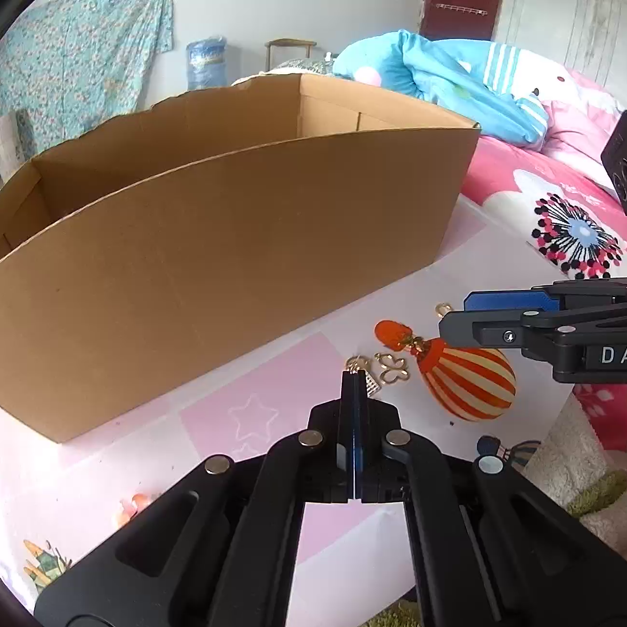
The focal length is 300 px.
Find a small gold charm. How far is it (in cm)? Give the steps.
Position in the image: (355, 360)
Edges: (351, 357), (379, 390)
Size in the image = √((379 − 351)² + (390 − 357)²) = 43 px
True size ≈ 2.5 cm
Distance = focal length × true size ÷ size in the image = 300 × 2.5 ÷ 43 = 17.4 cm
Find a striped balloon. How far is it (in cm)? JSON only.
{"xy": [473, 382], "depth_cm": 17.1}
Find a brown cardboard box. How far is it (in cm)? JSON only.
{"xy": [240, 212], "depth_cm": 9.7}
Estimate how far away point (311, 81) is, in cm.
24.2
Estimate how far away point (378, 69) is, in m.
0.481
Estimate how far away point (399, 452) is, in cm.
7.7
